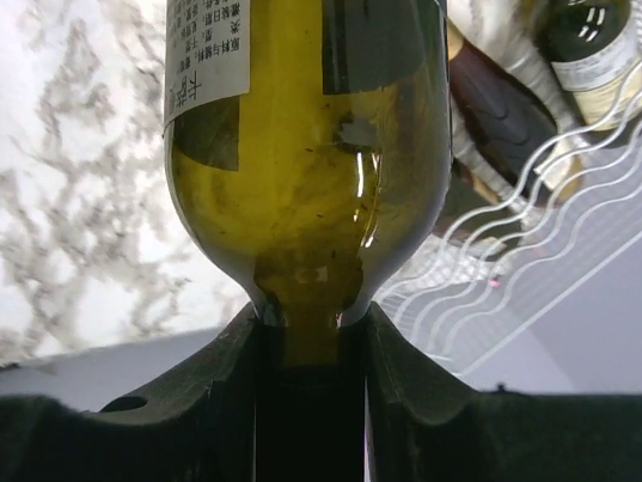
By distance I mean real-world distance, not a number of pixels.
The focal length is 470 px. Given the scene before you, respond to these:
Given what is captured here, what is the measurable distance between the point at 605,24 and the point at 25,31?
39.5 centimetres

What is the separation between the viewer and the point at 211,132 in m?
0.097

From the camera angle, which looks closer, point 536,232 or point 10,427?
point 10,427

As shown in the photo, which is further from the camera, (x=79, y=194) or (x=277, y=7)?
(x=79, y=194)

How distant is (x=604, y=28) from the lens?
34.7 centimetres

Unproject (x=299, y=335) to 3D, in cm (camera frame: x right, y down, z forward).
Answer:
(-0.5, 2.1, 10.7)

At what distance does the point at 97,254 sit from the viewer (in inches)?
15.99

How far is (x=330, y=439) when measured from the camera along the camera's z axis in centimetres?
10.6

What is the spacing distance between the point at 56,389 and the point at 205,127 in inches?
20.52

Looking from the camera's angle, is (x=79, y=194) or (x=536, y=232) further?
(x=536, y=232)

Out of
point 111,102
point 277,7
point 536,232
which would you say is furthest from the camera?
point 536,232

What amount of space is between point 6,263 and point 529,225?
504 mm

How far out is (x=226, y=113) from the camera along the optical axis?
0.095 metres

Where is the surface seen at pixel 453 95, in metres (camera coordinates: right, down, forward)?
(0.109, -0.120, 0.381)

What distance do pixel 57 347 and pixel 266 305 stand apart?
1.454ft

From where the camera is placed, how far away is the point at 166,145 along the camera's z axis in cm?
11.0

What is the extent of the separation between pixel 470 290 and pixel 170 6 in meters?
0.689

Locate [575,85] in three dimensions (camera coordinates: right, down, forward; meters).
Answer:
(0.218, -0.133, 0.391)

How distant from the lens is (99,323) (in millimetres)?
468

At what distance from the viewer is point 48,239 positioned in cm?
37.7

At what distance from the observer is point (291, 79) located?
93 millimetres

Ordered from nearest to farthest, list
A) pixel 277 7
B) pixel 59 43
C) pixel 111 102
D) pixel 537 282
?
1. pixel 277 7
2. pixel 59 43
3. pixel 111 102
4. pixel 537 282

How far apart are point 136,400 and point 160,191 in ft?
1.107
